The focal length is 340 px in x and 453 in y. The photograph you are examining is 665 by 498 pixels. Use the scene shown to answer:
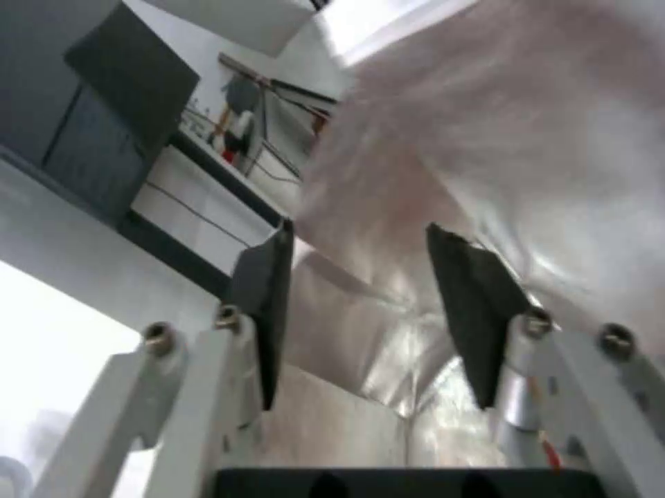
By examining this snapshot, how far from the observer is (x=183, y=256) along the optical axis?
2.846ft

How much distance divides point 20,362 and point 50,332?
98 mm

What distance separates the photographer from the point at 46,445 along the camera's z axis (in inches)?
33.88

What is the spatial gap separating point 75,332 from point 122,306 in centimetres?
9.8

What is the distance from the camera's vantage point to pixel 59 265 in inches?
28.60

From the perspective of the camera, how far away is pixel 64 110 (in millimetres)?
709

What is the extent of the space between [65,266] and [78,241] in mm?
71

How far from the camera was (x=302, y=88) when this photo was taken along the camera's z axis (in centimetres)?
287.7

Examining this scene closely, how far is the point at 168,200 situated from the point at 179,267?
0.328 meters

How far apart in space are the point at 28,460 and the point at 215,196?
81.1 cm

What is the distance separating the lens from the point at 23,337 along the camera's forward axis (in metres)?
0.726

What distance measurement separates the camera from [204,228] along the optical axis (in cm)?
119.5

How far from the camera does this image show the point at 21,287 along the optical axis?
2.230 feet

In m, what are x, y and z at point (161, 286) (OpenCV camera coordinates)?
(-0.461, 0.073, 0.902)

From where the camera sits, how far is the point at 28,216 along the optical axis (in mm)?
732

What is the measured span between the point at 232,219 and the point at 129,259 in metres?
0.520

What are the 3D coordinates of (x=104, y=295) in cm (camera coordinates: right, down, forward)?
(-52.3, 7.8, 76.7)

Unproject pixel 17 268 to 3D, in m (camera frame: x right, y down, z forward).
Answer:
(-0.625, 0.027, 0.663)
